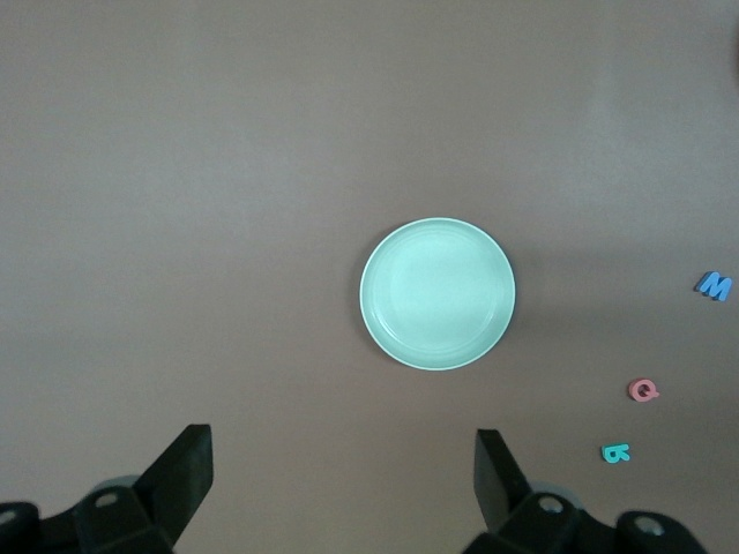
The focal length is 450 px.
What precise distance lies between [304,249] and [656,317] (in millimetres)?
488

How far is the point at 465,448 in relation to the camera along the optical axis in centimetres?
63.4

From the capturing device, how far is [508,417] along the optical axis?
62.7 centimetres

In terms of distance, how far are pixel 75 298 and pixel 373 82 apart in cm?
48.9

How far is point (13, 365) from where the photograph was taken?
613 millimetres

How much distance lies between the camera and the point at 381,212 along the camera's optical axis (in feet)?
1.921

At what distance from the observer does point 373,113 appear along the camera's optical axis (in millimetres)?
567

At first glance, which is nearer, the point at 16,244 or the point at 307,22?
the point at 307,22

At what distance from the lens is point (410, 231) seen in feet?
1.878

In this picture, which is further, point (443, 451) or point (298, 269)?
point (443, 451)

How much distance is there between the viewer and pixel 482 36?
0.554 meters

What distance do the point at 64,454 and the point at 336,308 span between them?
0.446 m

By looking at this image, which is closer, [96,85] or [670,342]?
[96,85]

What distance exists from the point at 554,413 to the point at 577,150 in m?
0.359

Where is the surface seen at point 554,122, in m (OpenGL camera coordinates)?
(0.233, 0.204, -0.570)

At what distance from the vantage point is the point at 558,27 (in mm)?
553

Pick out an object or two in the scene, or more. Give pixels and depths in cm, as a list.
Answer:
- green plate (438,294): 59.6 cm

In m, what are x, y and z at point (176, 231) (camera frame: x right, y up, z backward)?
(-0.260, 0.067, -0.588)
